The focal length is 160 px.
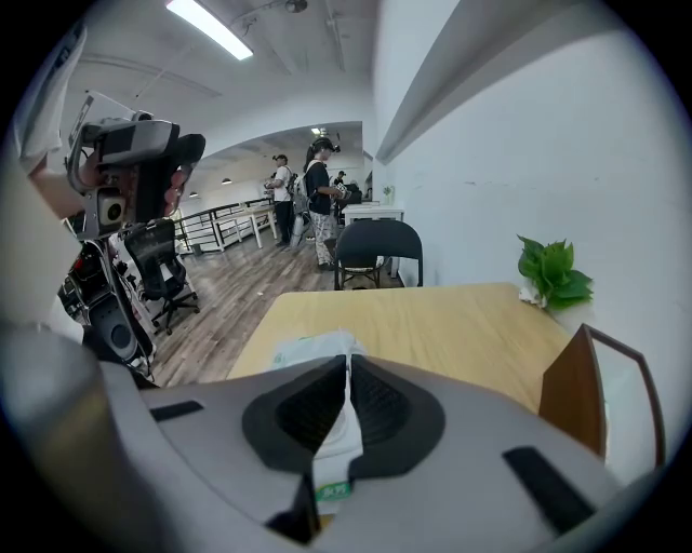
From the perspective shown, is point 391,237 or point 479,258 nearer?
point 479,258

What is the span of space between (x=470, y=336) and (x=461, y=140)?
0.761 metres

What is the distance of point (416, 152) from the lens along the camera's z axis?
3.247 feet

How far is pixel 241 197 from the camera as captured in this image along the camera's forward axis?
4.096 meters

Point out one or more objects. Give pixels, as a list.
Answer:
- ceiling strip light (211, 26)

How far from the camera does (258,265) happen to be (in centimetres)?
240.4

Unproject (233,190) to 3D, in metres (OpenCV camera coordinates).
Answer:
(-3.552, -2.626, 3.995)

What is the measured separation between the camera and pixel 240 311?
1.400 meters

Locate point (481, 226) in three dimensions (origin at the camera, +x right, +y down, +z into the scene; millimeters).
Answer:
(468, -180, 474)

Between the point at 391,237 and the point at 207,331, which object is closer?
the point at 391,237

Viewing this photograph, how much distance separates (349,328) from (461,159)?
791mm

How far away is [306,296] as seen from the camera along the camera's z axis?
1.201 ft

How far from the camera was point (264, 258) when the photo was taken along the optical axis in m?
2.647

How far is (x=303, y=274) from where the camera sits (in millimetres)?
2057

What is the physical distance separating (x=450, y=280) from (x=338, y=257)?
569 mm

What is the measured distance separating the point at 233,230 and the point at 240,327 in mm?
3587

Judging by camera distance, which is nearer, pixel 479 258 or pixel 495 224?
pixel 495 224

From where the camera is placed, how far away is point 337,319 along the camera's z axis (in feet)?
0.960
